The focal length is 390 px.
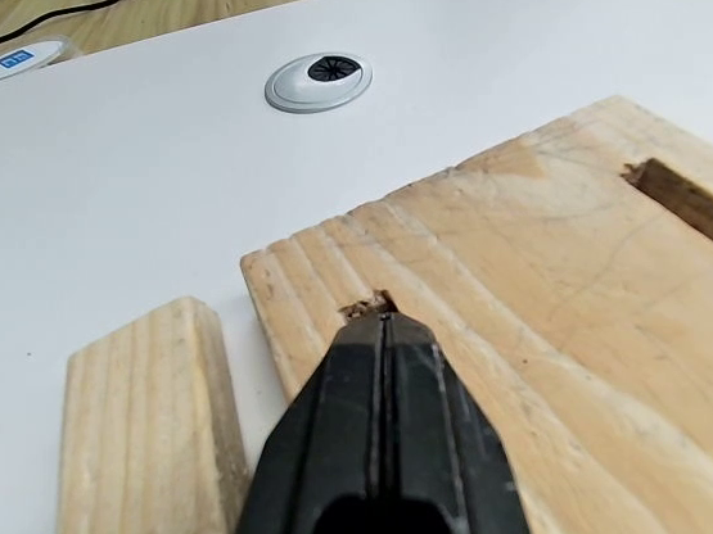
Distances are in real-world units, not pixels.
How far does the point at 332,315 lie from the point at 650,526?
0.252 feet

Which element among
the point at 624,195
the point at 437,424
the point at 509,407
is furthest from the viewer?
the point at 624,195

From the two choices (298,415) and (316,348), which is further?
(316,348)

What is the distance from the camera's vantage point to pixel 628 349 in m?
0.08

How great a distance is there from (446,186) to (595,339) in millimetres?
62

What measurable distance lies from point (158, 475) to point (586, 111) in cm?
16.3

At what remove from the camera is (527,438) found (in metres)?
0.07

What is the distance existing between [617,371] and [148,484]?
0.343 feet

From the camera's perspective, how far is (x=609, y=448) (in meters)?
0.07

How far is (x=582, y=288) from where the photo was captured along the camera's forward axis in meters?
0.09

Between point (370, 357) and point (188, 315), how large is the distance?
7.1cm

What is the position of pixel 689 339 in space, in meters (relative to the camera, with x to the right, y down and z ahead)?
(0.073, 0.016, 0.081)

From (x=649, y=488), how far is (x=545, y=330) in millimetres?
35

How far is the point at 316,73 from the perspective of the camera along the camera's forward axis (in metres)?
0.22

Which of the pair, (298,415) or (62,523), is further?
(62,523)

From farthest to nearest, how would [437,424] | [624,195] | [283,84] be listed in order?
[283,84] > [624,195] > [437,424]

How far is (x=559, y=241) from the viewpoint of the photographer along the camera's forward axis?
0.335ft

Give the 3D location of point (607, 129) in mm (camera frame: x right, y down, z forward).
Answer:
(80, -44, 124)

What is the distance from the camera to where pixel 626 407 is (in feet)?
0.25

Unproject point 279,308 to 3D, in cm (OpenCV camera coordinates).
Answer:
(-2.1, 1.2, 10.7)

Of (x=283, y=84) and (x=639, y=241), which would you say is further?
(x=283, y=84)

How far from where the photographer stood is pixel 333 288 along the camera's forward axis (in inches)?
4.22

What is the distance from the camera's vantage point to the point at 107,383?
102mm
